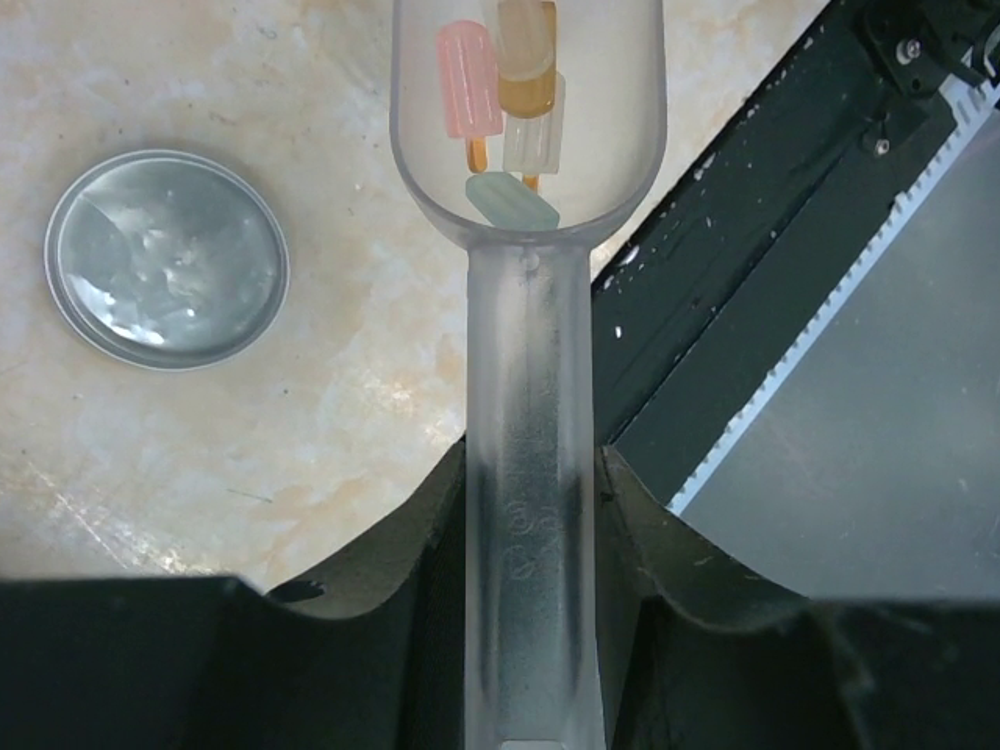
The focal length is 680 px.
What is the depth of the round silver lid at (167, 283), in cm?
26.7
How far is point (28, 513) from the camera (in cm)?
26.7
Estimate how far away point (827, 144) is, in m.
0.383
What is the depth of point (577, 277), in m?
0.131
